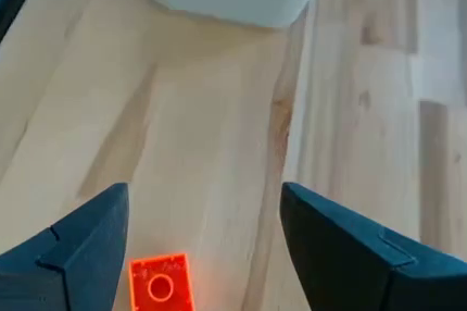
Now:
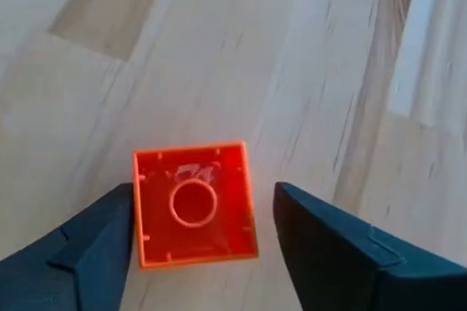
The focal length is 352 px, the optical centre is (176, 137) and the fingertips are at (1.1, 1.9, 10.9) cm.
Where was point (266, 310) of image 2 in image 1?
out of view
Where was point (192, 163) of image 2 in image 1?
[159, 266]
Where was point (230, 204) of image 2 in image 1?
[179, 288]
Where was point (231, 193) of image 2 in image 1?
[180, 281]
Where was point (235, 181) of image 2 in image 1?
[182, 275]
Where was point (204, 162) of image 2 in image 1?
[165, 265]
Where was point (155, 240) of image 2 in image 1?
[141, 309]
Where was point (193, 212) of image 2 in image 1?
[160, 292]
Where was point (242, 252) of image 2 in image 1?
out of view
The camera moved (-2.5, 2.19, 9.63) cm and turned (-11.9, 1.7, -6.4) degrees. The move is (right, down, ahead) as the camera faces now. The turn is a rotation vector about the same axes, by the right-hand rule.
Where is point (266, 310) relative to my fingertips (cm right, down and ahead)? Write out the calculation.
Match in image 1: out of view, so can't triangulate
Estimated depth ≈ 11.0 cm
Right of the camera = (x - centre x) · depth / focal length = (266 - 176) · 11.0 / 352 = 2.8 cm
Down from the camera = (y - centre y) · depth / focal length = (310 - 137) · 11.0 / 352 = 5.4 cm
Offset = (right, down, depth) - fingertips = (2.8, 5.4, 11.0) - (1.1, 1.9, 10.9) = (1.7, 3.5, 0.1) cm
Would the fingertips close on that exact spot? no
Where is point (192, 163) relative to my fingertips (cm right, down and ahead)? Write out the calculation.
Match in image 1: (159, 266)
Lens distortion: small
Without the rotation = (159, 266) rotated by (11.9, -1.7, 6.4) degrees = (140, 185)
Disparity in x = 140 - 192 = -52 px
Pixels from centre = 140 - 176 = -36 px
Depth = (focal length · move right - pixels from centre · move ahead) / disparity = (352 · (-2.5) - (-36) · 9.63) / (-52) = (-880 - (-346.68)) / (-52) = -533.32 / (-52) = 10.3 cm
Right of the camera = (x - centre x) · depth / focal length = (192 - 176) · 10.3 / 352 = 0.5 cm
Down from the camera = (y - centre y) · depth / focal length = (163 - 137) · 10.3 / 352 = 0.8 cm
Offset = (right, down, depth) - fingertips = (0.5, 0.8, 10.3) - (1.1, 1.9, 10.9) = (-0.6, -1.1, -0.6) cm
Would the fingertips close on that exact spot? maybe
